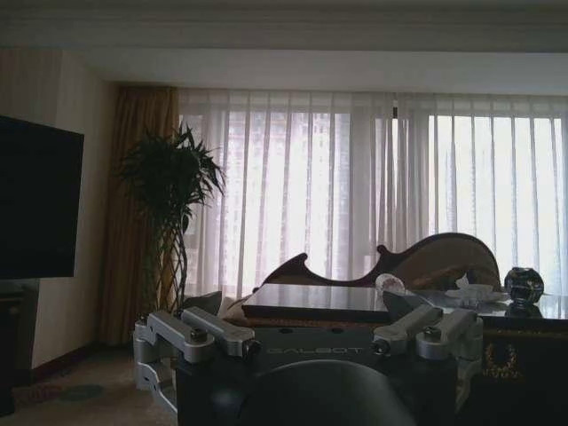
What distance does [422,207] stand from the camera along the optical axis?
3093 millimetres

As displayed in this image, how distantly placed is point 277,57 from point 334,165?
1081 millimetres

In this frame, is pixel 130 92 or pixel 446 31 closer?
pixel 446 31

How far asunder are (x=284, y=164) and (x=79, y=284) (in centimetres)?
191.8

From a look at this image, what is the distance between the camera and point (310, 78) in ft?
9.030

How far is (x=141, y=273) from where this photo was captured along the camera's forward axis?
2976 millimetres

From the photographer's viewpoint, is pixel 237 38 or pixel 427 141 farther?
pixel 427 141

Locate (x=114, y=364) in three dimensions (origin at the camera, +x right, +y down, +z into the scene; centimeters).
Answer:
(-130.3, 111.3, 262.6)

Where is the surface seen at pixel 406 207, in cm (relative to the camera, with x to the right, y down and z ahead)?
(105.9, -9.0, 308.8)

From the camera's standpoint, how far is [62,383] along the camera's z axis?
2.272 meters

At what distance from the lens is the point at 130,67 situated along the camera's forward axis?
8.597 feet

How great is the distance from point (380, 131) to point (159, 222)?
203.6cm

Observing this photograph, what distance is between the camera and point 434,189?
3098mm

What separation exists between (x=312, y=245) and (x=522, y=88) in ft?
6.949

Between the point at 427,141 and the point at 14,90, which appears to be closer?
the point at 14,90

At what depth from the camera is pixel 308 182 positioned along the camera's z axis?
3.109 m

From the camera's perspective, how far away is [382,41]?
2249 millimetres
